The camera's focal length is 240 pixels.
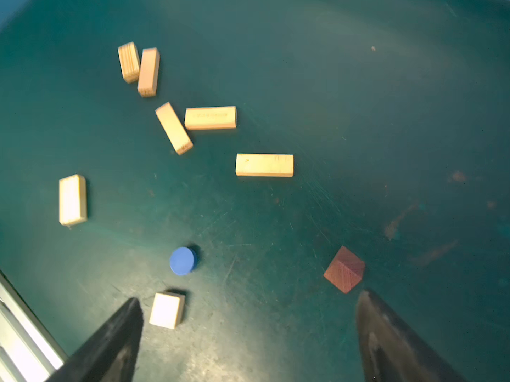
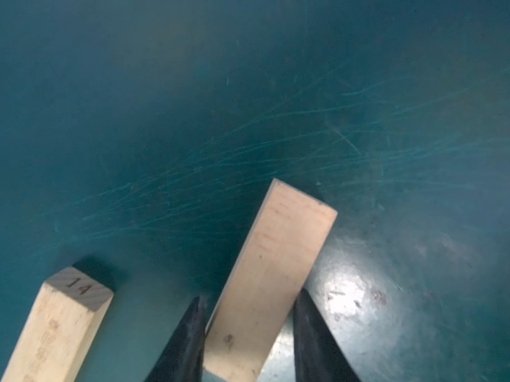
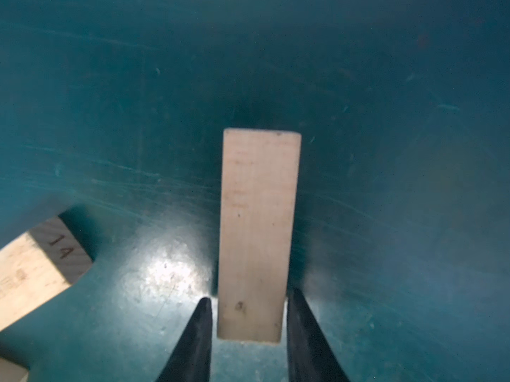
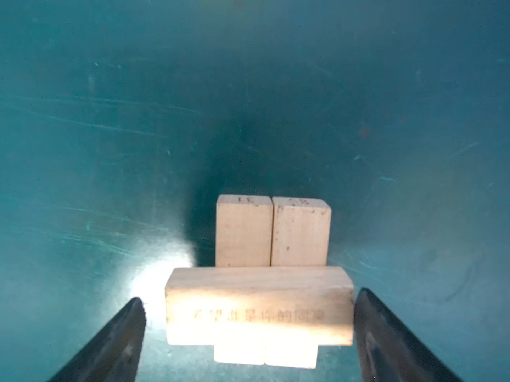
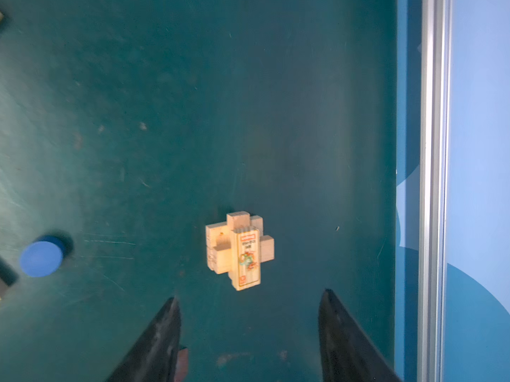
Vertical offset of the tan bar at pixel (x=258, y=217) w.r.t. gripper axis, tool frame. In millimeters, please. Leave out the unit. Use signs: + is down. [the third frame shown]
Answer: -40
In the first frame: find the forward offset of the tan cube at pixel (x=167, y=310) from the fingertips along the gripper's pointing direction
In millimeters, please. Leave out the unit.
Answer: 112
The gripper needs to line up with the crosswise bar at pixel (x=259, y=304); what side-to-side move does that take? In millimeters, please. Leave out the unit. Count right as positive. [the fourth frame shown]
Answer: 9
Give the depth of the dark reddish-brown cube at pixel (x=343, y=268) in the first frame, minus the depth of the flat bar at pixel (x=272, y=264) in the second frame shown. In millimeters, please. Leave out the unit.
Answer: 172
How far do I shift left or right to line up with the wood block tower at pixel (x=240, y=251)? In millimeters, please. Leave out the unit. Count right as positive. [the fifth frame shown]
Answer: 5
